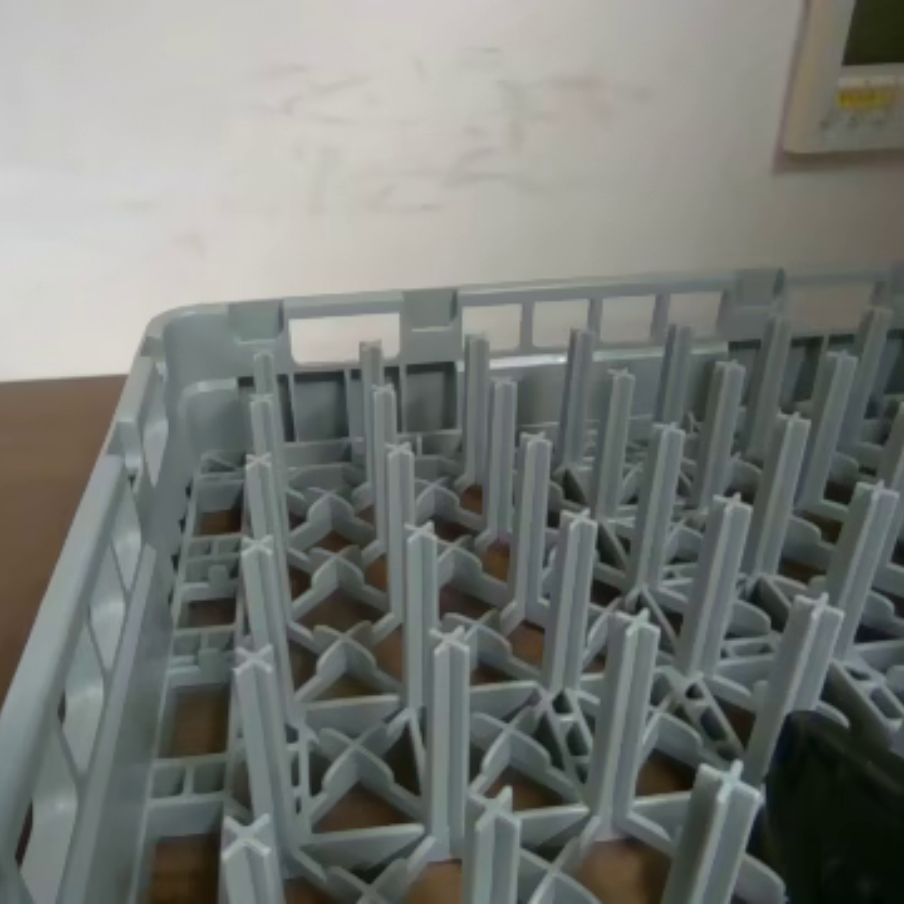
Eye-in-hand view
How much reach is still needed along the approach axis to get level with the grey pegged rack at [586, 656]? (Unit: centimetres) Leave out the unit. 18.9
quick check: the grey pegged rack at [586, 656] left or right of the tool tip right
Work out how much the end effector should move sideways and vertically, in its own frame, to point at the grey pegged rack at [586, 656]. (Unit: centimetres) 8.3 right, then 13.8 down
